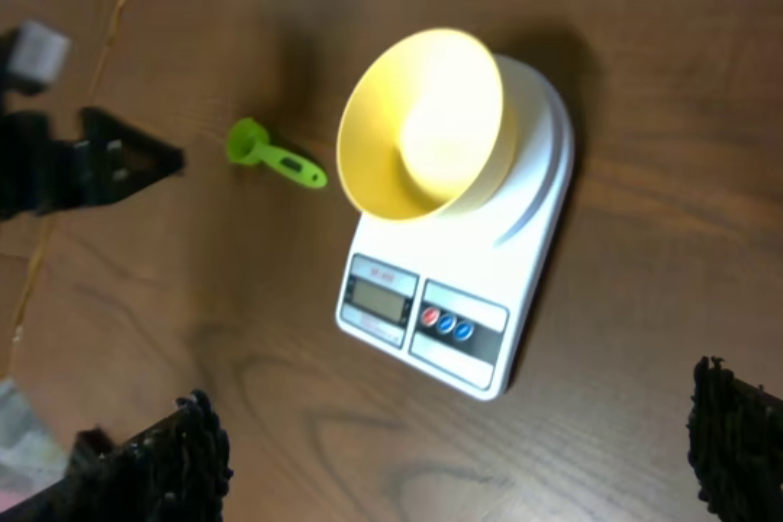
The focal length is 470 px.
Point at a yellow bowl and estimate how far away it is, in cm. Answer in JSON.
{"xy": [428, 135], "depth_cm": 32.3}
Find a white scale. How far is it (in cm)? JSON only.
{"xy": [441, 274], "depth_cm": 32.2}
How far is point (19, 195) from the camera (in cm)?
31.5
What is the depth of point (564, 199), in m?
0.308
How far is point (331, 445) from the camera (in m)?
0.379
